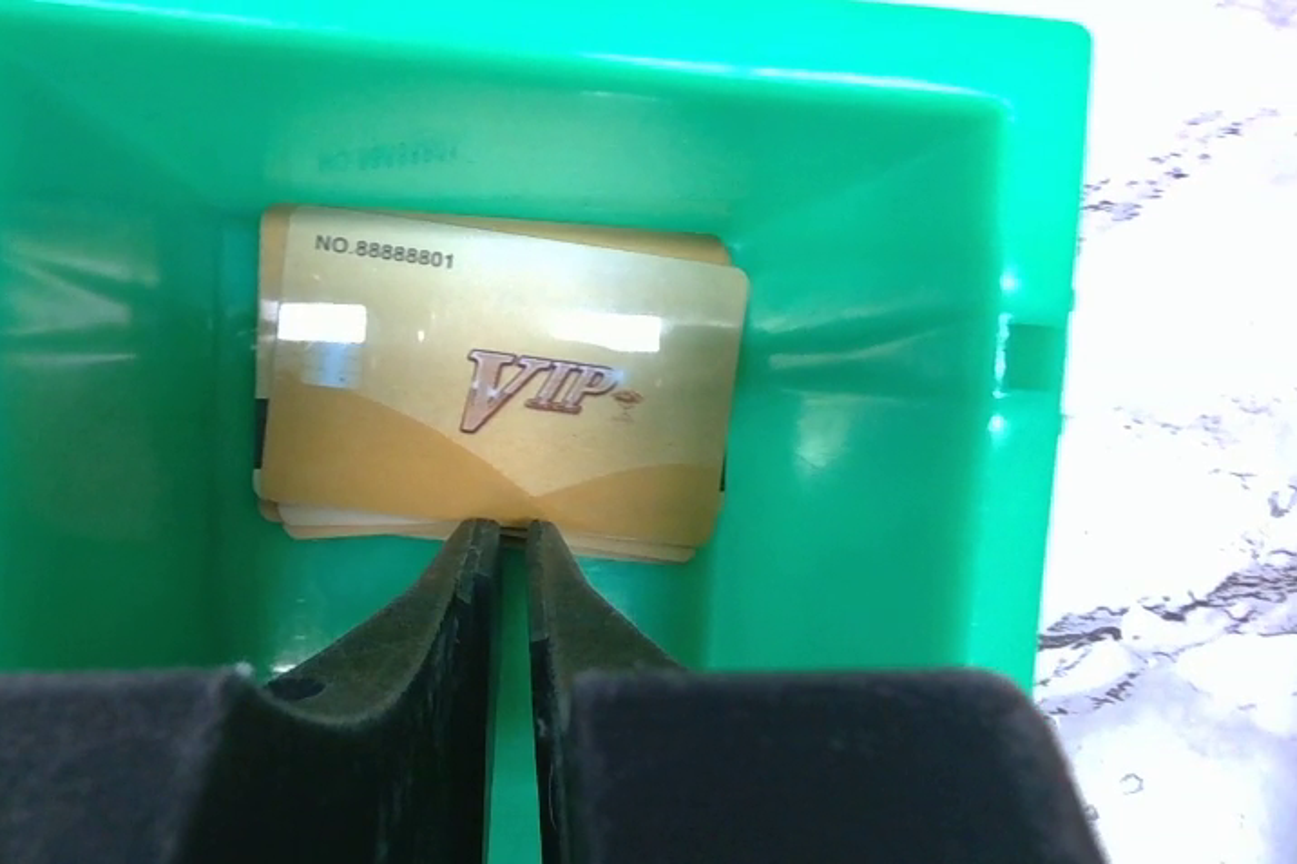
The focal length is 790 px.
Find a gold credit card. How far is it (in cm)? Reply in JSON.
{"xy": [500, 357], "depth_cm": 14.2}
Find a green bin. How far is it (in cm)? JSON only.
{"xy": [80, 136], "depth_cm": 9.8}
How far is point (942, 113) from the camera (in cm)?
8.9
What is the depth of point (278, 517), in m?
0.148
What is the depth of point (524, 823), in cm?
15.5
